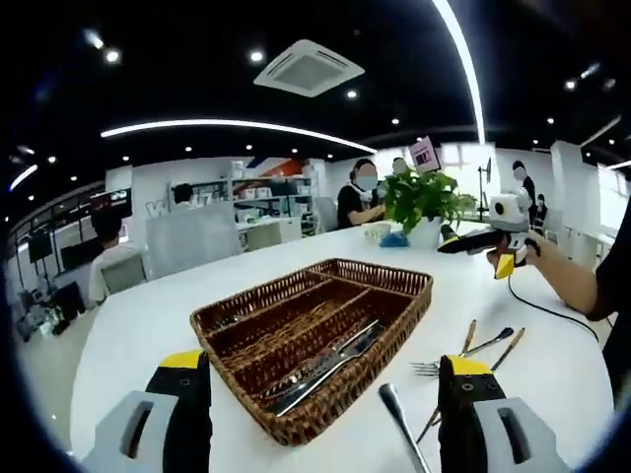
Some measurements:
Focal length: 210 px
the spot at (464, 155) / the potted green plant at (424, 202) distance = 16 feet
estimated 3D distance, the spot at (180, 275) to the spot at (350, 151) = 20 feet
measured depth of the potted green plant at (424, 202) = 2 feet
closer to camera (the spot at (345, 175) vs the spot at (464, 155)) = The spot at (464, 155)
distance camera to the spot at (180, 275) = 2 feet
